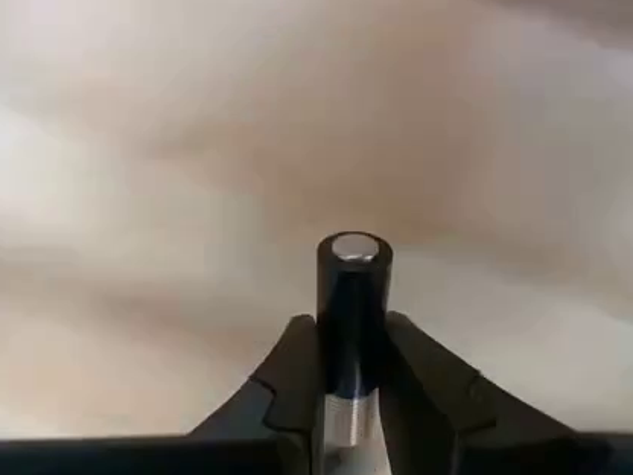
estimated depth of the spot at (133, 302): 14.1cm
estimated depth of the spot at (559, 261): 12.0cm
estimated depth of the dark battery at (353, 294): 8.9cm
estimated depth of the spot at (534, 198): 11.4cm
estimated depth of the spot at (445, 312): 13.0cm
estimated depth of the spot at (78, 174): 12.6cm
